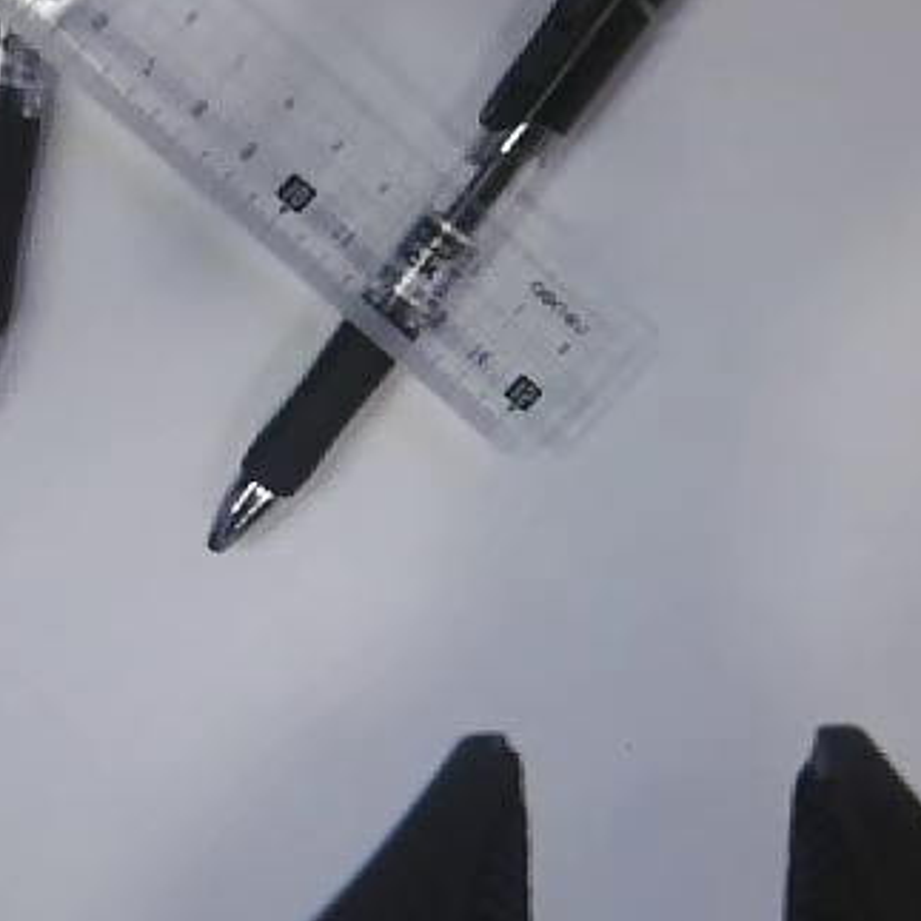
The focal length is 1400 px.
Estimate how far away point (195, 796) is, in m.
0.267
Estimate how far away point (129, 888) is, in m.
0.269
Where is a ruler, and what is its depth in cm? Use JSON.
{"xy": [161, 21], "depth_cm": 23.8}
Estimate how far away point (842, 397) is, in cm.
25.9
